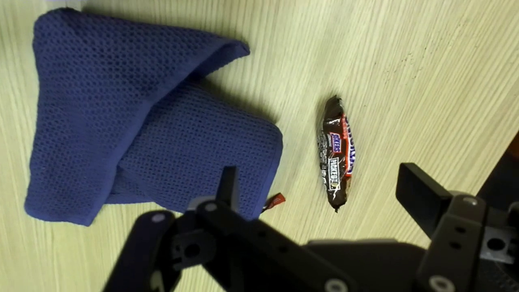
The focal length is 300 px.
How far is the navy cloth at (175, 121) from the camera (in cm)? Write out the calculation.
True size ≈ 22.0 cm
Edge pixels: (37, 115), (276, 127)
Size in the image = √((276 - 37)² + (127 - 115)²) = 239 px
Depth = focal length × true size / size in the image = 300 × 22.0 / 239 = 27.6 cm
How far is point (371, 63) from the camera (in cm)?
27.3
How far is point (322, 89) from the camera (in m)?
0.286
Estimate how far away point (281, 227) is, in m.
0.370
